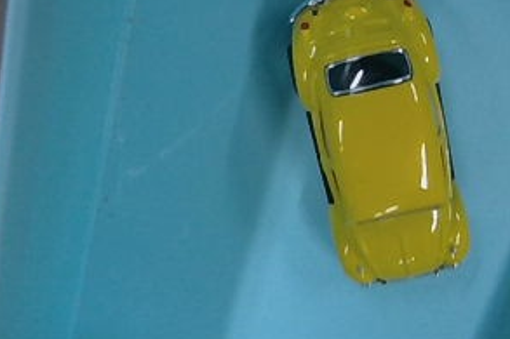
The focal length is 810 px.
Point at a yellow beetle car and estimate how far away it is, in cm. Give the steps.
Pixel: (364, 70)
Edges: (314, 143), (444, 117)
Apparent span = sqrt((444 - 314)^2 + (143 - 117)^2) = 133 px
Real span: about 4.1 cm
Depth = focal length * real span / apparent span = 810 * 4.1 / 133 = 25.0 cm
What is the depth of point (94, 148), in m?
0.27
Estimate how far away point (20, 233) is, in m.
0.21
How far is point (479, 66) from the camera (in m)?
0.28
